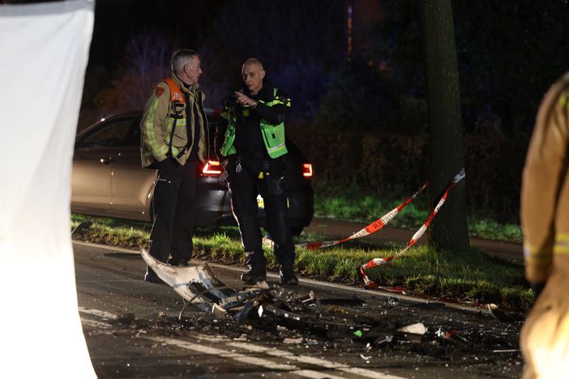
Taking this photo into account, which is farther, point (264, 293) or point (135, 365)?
point (264, 293)

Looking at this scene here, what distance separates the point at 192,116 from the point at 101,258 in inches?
114

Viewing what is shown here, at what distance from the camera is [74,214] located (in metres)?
23.1

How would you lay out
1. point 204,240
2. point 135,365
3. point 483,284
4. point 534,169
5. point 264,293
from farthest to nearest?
point 204,240, point 483,284, point 264,293, point 135,365, point 534,169

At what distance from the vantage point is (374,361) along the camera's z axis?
33.6 feet

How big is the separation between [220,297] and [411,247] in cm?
615

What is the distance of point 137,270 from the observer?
16.3 m

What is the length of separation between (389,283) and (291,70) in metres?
57.3

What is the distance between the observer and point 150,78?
61.2 metres

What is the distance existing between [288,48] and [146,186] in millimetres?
60708

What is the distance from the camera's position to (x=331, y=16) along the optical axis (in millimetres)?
79046

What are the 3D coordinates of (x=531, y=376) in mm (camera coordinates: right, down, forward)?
(891, 677, 6142)

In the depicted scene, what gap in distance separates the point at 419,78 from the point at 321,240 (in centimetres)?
1621

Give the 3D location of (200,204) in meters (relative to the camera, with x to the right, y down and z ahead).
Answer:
(-0.91, 0.16, 18.39)

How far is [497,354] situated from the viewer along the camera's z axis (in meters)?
10.6

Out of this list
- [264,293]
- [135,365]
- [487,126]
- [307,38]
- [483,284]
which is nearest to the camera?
[135,365]

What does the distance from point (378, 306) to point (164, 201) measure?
265 cm

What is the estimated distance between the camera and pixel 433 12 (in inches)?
694

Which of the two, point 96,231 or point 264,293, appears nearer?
point 264,293

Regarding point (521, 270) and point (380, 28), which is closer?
point (521, 270)

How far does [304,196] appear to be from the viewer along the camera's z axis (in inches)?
747

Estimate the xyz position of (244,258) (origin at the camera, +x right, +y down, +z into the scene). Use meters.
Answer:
(-0.41, 0.71, 17.45)

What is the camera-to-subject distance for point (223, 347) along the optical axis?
1069 centimetres
